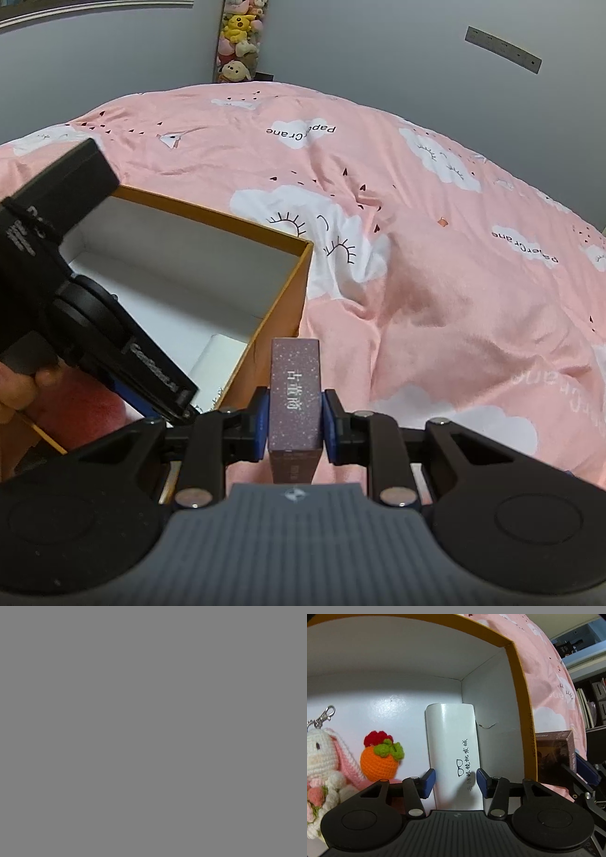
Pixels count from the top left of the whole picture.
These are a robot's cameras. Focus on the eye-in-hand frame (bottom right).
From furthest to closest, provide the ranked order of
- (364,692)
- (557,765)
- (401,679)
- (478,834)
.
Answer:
(401,679) > (364,692) > (557,765) > (478,834)

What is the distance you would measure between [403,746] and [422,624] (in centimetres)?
14.1

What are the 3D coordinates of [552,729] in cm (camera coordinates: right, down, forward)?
(21.6, -2.2, 25.9)

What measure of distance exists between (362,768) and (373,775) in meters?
0.015

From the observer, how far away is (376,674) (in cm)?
15.4

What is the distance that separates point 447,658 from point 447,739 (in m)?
0.104

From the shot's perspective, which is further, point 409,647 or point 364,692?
point 364,692

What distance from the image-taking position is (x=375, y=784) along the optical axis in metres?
0.084

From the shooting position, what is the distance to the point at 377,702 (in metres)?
0.155

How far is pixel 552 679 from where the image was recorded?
331 mm

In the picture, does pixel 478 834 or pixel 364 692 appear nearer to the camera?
pixel 478 834

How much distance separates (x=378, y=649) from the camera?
4.41 inches

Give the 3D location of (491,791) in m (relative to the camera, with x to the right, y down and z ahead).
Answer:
(0.029, 0.043, 0.107)

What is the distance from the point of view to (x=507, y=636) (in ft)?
0.750

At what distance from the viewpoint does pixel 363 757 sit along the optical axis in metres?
0.127

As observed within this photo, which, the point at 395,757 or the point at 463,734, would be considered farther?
the point at 463,734

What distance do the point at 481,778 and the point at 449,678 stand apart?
0.542 ft

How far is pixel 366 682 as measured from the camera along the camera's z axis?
14.7 centimetres

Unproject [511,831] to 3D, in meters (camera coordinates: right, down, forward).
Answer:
(0.023, 0.039, 0.046)

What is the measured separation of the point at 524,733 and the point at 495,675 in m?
0.083

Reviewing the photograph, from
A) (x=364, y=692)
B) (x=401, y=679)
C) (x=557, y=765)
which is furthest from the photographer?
(x=401, y=679)

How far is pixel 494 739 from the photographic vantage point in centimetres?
17.0

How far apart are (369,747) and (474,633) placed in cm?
16.7
